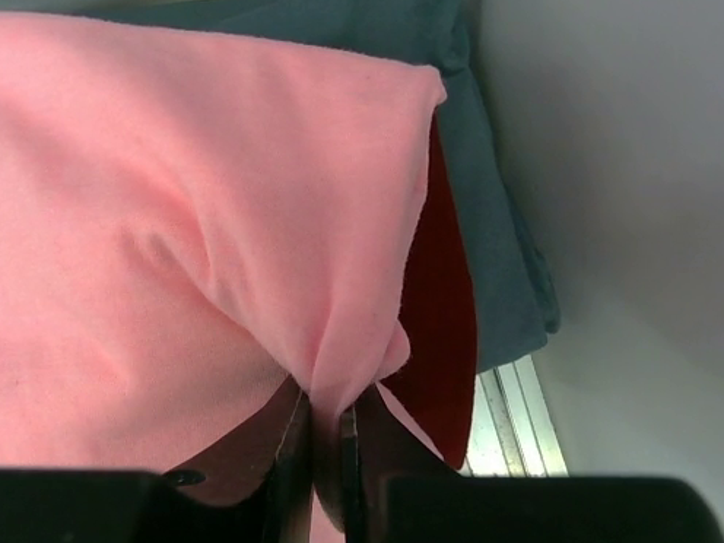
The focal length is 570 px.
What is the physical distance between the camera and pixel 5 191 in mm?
186

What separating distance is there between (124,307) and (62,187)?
4.4 centimetres

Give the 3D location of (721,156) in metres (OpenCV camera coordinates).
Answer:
(0.090, -0.029, 0.145)

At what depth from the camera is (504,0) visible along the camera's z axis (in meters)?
0.24

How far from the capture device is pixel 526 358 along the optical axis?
306 mm

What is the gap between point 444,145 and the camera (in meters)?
0.26

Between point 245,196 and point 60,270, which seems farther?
point 60,270

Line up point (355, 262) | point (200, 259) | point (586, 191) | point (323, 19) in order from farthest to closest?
point (323, 19)
point (586, 191)
point (200, 259)
point (355, 262)

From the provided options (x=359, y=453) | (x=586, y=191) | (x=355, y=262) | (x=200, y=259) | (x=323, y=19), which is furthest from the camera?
(x=323, y=19)

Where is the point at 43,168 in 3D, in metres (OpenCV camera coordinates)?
(-0.102, -0.033, 0.182)

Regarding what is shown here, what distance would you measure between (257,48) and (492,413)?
0.22 meters

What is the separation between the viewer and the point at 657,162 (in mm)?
171

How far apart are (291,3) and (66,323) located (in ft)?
0.56

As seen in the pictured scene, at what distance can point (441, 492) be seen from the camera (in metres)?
0.04

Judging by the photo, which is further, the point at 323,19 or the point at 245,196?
the point at 323,19

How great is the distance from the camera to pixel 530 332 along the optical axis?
26.6cm

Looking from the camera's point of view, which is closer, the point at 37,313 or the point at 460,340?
the point at 37,313

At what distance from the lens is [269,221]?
6.11 inches

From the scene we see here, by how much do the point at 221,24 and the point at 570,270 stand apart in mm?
191

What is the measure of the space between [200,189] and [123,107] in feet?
0.13

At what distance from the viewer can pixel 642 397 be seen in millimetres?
214

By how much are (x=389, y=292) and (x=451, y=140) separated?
0.15m

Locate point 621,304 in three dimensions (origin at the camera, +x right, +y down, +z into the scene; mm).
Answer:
(96, 12, 212)
